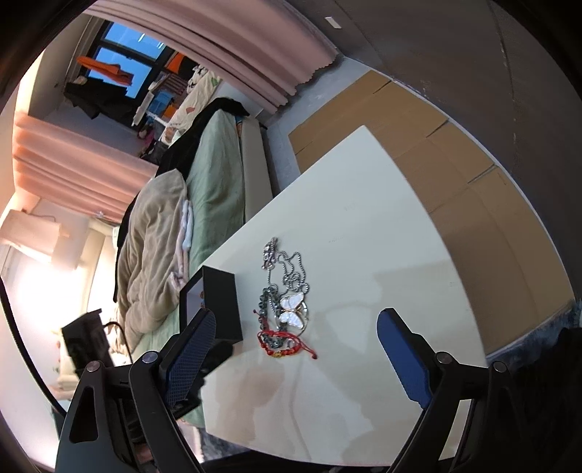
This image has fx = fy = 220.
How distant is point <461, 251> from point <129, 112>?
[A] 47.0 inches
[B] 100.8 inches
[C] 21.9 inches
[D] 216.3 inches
[B]
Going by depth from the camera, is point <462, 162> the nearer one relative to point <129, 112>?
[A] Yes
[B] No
[A]
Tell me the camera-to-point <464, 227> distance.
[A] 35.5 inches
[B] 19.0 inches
[B]
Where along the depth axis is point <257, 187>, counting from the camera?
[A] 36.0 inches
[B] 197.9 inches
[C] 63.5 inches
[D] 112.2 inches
[A]
